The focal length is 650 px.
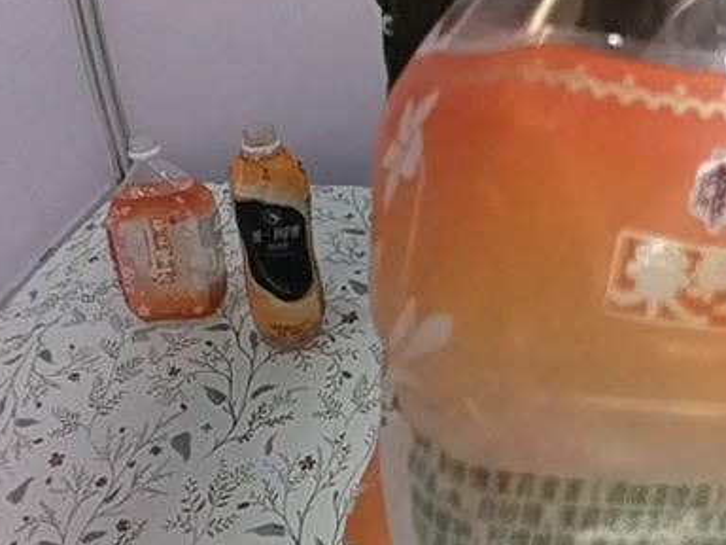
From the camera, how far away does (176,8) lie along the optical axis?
84.5 centimetres

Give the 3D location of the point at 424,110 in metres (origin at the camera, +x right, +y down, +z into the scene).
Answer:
(0.006, -0.017, 0.066)

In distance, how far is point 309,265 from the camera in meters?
0.566

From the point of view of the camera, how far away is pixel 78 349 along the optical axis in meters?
0.646

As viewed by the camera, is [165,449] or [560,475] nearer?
[560,475]

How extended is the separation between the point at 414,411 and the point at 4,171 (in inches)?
33.73

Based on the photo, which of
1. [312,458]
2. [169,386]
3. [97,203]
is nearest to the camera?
[312,458]

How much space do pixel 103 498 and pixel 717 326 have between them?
533 mm

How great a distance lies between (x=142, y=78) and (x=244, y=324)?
494 millimetres

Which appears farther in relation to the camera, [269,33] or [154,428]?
[269,33]

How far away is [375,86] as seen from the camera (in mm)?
839

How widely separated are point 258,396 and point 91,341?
0.221 m

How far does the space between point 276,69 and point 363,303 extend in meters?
0.394

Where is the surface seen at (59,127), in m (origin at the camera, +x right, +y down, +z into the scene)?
(-0.440, -0.212, 0.854)

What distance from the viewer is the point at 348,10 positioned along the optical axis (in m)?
0.788

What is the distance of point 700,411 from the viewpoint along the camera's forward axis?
0.159 ft

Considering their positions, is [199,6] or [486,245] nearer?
[486,245]

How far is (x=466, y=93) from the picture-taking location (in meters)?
0.062

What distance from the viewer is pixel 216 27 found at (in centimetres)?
84.7

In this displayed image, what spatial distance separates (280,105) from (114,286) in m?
0.347

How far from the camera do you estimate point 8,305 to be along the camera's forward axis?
0.729 m

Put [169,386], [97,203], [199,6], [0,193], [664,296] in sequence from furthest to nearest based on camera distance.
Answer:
[97,203] > [199,6] > [0,193] > [169,386] > [664,296]

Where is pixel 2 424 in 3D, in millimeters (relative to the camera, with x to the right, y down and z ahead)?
(-362, 141, 564)
